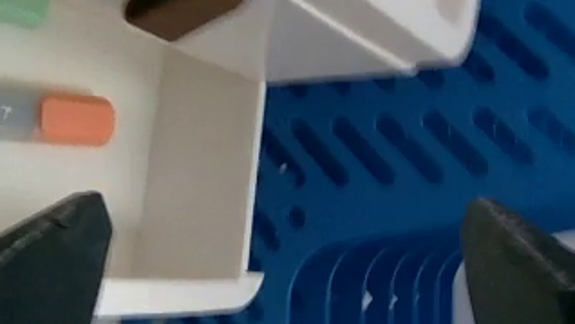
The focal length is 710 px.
[request] Does the orange cap located at (76, 120) have a width larger than 2 inches?
[reply] no
[request] Tell me which way the orange cap located at (76, 120) should move sideways to be centred in the frame.
[reply] right
